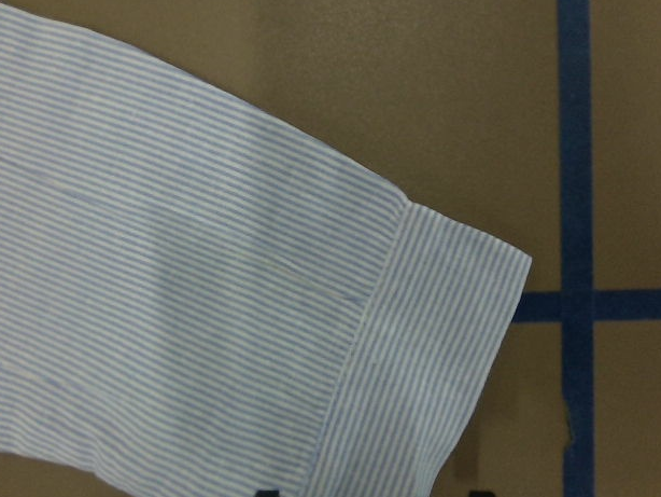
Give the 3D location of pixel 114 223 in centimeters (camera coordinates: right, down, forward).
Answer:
(-7.4, -0.9, 17.1)

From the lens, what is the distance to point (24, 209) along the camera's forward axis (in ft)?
0.568

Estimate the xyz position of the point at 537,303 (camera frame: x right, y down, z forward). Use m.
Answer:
(0.067, 0.018, 0.161)

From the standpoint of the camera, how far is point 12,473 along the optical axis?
0.577ft

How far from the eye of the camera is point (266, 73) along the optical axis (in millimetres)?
166

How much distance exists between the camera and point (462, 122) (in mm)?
161

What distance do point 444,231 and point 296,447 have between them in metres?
0.085

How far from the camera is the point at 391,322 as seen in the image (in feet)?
0.526

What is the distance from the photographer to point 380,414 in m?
0.158

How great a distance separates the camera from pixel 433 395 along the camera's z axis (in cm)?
15.9

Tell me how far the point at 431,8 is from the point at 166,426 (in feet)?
0.530

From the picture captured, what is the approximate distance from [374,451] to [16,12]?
19.1 cm

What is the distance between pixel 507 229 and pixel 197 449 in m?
0.123

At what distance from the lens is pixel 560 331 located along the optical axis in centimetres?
16.1

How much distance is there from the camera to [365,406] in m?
0.159

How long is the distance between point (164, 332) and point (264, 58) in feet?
0.320

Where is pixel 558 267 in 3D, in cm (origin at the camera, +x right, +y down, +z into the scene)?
(7.3, 0.6, 16.0)

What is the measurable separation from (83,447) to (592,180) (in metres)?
0.191
